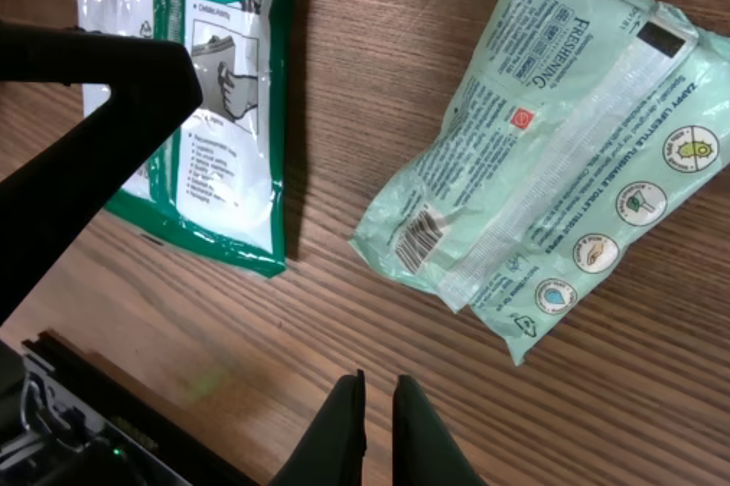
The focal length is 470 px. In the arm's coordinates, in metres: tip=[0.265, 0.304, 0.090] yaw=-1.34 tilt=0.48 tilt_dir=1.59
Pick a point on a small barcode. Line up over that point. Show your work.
Small barcode: pixel (421, 234)
Spot straight below the gripper: (478, 266)
Gap right in the picture: about -0.022 m
Gap up in the picture: about 0.006 m
Picture right, in the arm's axes = (cos(yaw), sin(yaw)) = (cos(-1.34), sin(-1.34)) = (0.229, -0.973)
Picture up, in the arm's axes = (-sin(yaw), cos(yaw)) = (0.973, 0.229)
Move = gap right * picture right + gap up * picture up = -0.022 * (0.229, -0.973) + 0.006 * (0.973, 0.229) = (0.001, 0.023) m
New position = tip + move = (0.265, 0.304) + (0.001, 0.023) = (0.266, 0.327) m
Length of the move = sqrt(0.001^2 + 0.023^2) = 0.023 m
Lined up already (within 0.02 m)? 0.023 >= 0.02, so no
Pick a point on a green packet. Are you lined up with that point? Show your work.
Green packet: pixel (610, 103)
Spot straight below the gripper: (478, 266)
Gap right in the picture: about 0.032 m
Gap up in the picture: about 0.054 m
Picture right, in the arm's axes = (cos(yaw), sin(yaw)) = (cos(-1.34), sin(-1.34)) = (0.229, -0.973)
Picture up, in the arm's axes = (-sin(yaw), cos(yaw)) = (0.973, 0.229)
Move = gap right * picture right + gap up * picture up = 0.032 * (0.229, -0.973) + 0.054 * (0.973, 0.229) = (0.060, -0.019) m
New position = tip + move = (0.265, 0.304) + (0.060, -0.019) = (0.325, 0.285) m
Length of the move = sqrt(0.060^2 + (-0.019)^2) = 0.063 m
Lined up (within 0.02 m)? 0.063 >= 0.02, so no
